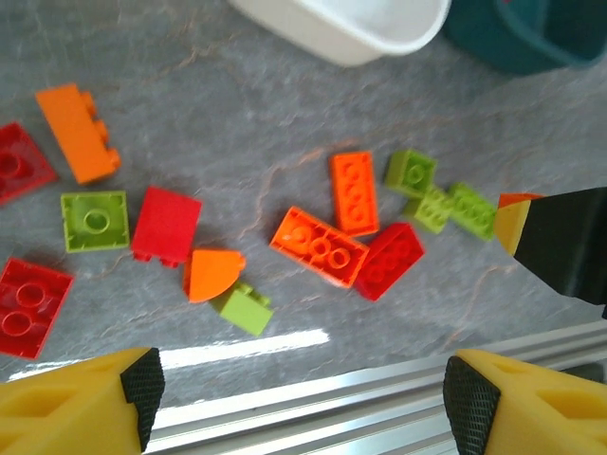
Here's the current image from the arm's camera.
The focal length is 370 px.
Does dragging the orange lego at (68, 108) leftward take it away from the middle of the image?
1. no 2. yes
2
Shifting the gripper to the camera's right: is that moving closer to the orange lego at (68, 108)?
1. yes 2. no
2
